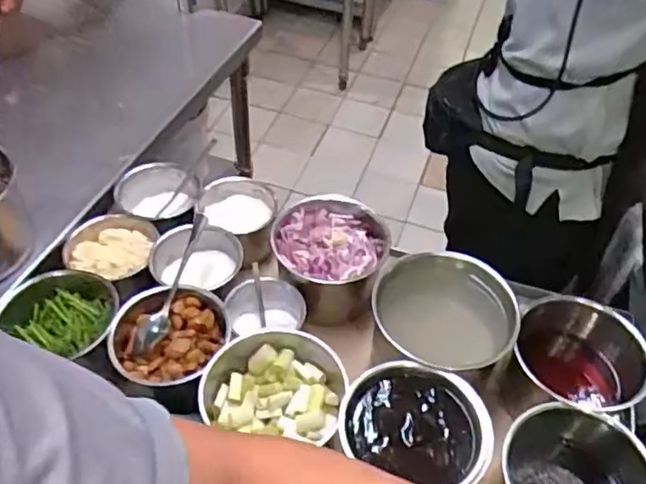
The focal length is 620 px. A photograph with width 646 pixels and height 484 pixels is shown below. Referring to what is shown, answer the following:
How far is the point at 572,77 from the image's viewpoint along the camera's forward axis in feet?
2.429

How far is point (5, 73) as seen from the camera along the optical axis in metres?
1.144

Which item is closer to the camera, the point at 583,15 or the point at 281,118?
the point at 583,15

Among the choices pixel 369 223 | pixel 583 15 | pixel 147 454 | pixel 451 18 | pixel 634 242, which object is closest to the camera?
pixel 147 454

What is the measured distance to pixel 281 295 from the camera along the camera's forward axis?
0.795 meters

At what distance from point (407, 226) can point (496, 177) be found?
3.730 feet

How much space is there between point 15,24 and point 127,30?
0.198 m

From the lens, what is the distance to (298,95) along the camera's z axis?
7.609 feet

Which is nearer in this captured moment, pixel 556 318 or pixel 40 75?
pixel 556 318

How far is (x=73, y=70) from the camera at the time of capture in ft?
3.748

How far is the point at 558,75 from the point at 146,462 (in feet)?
2.167

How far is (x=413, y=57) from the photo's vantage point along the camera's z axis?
2.416 meters

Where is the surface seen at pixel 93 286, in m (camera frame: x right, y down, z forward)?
(-0.289, 0.056, 0.789)

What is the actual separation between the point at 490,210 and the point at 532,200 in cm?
7.4

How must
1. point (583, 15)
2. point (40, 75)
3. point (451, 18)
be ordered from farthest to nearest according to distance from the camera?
point (451, 18) > point (40, 75) > point (583, 15)

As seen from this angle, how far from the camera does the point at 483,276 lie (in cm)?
77.2

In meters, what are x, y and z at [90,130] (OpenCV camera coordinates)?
(-0.433, -0.208, 1.164)

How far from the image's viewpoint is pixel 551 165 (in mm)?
832

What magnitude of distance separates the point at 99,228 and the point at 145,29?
52.0 cm

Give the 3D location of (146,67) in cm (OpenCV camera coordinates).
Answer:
(-34.3, -34.2, 121.8)

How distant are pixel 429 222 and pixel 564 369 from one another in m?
1.214

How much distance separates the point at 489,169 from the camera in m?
0.889

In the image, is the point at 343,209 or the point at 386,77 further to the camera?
the point at 386,77
